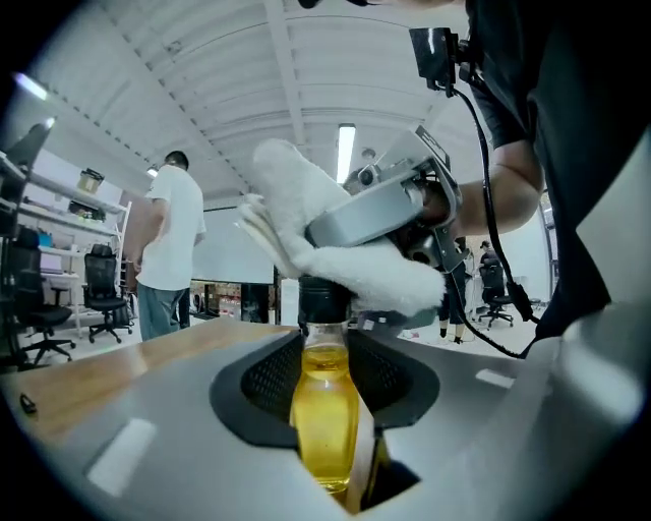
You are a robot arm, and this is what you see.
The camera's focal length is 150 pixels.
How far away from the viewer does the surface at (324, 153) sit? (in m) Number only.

2.32

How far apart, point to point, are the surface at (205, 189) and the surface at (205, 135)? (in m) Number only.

1.85

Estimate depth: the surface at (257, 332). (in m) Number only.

0.45

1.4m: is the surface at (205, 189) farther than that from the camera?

Yes.

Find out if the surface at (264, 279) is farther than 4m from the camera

No.

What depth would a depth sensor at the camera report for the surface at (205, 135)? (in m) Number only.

1.59

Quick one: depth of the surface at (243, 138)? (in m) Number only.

1.84

